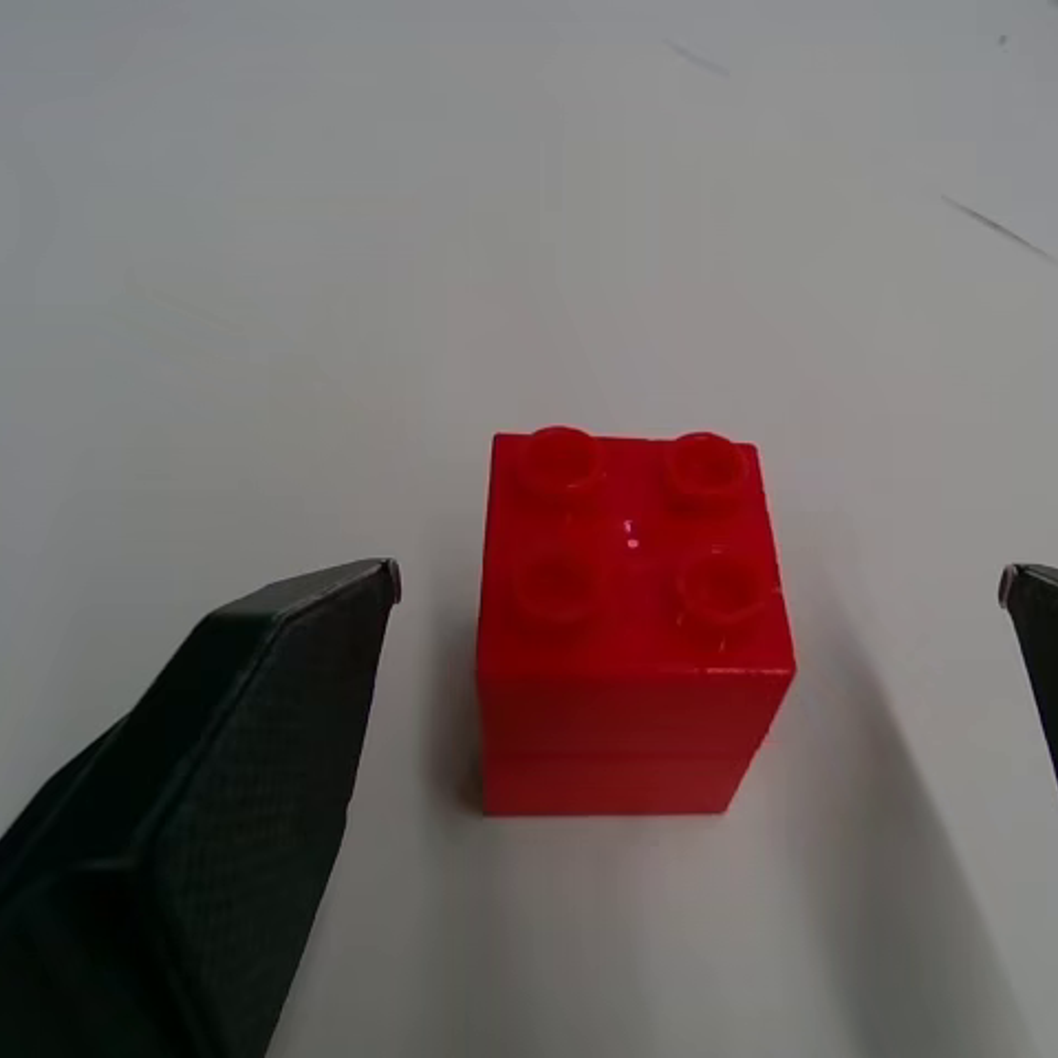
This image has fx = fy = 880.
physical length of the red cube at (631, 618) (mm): 48
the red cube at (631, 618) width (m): 0.032
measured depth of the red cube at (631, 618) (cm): 9.1
